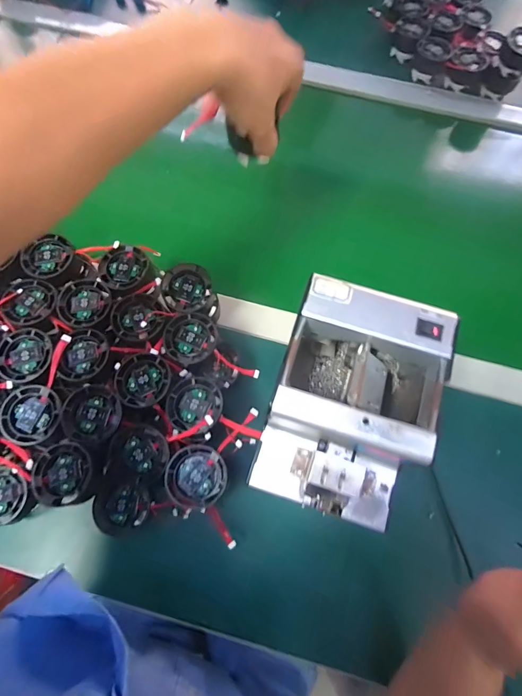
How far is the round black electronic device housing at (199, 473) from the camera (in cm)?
32.9
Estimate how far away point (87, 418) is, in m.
0.338
